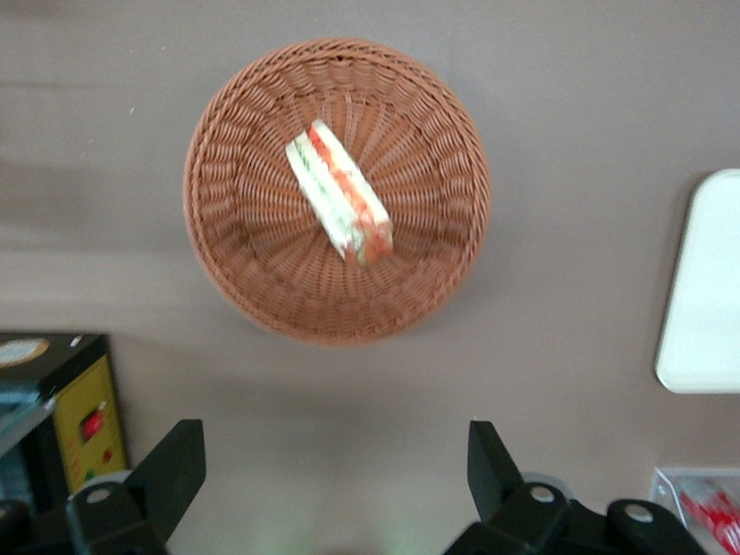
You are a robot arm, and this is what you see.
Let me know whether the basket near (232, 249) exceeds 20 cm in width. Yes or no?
yes
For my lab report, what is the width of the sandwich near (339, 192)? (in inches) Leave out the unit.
2.1
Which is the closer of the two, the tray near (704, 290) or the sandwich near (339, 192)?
sandwich
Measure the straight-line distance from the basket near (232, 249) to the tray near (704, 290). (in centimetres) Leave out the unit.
53.7
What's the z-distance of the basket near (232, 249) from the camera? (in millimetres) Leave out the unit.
470
